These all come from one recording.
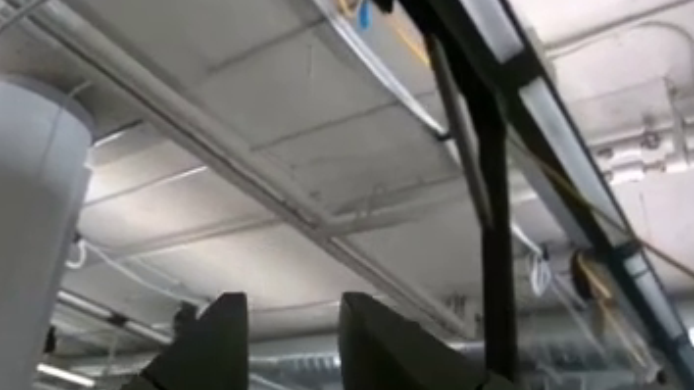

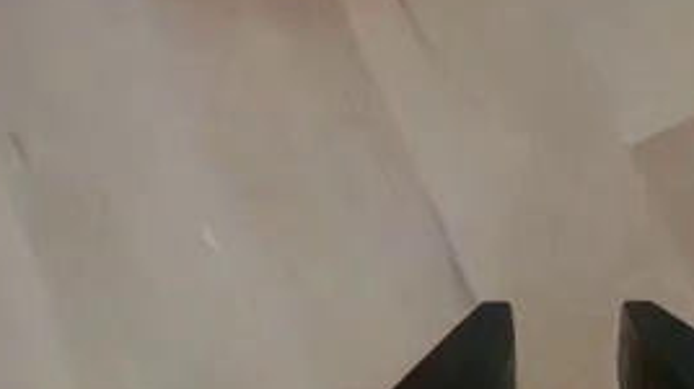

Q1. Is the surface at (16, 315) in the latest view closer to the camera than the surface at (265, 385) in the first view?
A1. Yes

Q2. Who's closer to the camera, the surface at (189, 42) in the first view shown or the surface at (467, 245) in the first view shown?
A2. surface at (189, 42) in the first view shown

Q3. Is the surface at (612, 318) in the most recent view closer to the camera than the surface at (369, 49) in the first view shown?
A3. Yes

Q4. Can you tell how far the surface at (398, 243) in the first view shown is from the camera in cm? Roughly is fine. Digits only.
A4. 406

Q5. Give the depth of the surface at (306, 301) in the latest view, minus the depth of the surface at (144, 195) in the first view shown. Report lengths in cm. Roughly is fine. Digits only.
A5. -352

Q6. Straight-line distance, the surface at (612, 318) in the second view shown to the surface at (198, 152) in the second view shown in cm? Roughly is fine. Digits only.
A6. 10

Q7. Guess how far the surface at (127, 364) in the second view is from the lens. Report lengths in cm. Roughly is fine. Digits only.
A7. 20

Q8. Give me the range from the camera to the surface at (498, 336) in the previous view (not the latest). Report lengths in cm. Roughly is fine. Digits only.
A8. 87

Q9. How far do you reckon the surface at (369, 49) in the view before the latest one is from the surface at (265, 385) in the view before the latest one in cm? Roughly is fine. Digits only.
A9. 369

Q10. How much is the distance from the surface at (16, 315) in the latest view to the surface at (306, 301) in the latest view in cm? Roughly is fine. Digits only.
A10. 7

